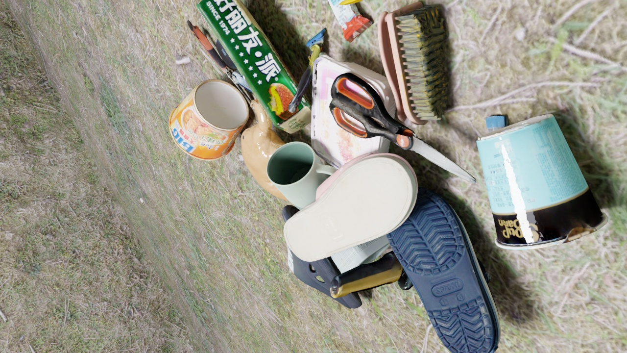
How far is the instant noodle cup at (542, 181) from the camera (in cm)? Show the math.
Opposite edges: (503, 114), (529, 249)
Real size across the line of sight ≈ 14.5 cm
Size in pixels = √((529 - 503)² + (249 - 114)²) = 137 px
Focal length ≈ 450 px
Depth = focal length · real size / size in pixels = 450 · 14.5 / 137 = 47.6 cm
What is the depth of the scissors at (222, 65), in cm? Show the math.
Opposite edges: (189, 20), (252, 99)
Real size across the line of sight ≈ 20.1 cm
Size in pixels = √((252 - 189)² + (99 - 20)²) = 101 px
Depth = focal length · real size / size in pixels = 450 · 20.1 / 101 = 89.6 cm
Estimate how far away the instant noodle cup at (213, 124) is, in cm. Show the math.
Opposite edges: (239, 90), (181, 149)
Real size across the line of sight ≈ 17.4 cm
Size in pixels = √((239 - 181)² + (149 - 90)²) = 83 px
Depth = focal length · real size / size in pixels = 450 · 17.4 / 83 = 94.3 cm
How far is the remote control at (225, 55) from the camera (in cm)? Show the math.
Opposite edges: (216, 40), (235, 69)
Real size across the line of sight ≈ 6.5 cm
Size in pixels = √((235 - 216)² + (69 - 40)²) = 35 px
Depth = focal length · real size / size in pixels = 450 · 6.5 / 35 = 83.6 cm
